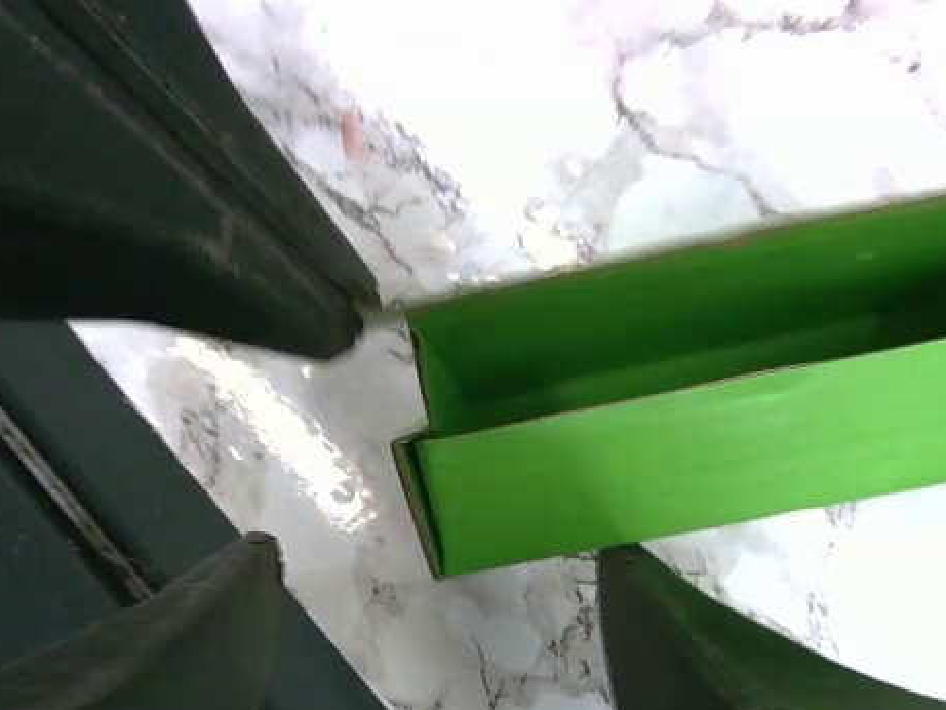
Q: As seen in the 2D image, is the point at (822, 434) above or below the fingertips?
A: above
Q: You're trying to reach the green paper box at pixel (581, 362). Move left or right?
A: right
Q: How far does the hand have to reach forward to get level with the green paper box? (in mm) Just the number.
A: 56
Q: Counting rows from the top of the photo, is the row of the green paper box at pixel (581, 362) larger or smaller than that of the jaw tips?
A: smaller
